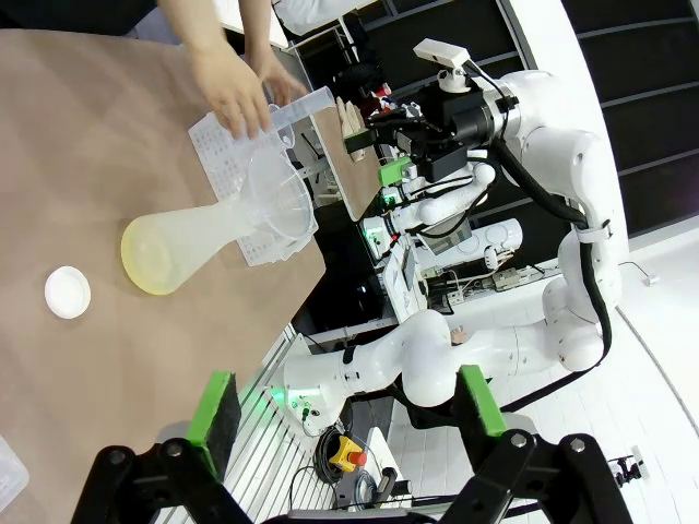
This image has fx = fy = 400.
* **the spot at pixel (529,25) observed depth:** 3.52 m.
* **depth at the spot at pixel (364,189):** 2.11 m.
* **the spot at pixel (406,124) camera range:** 0.46 m.
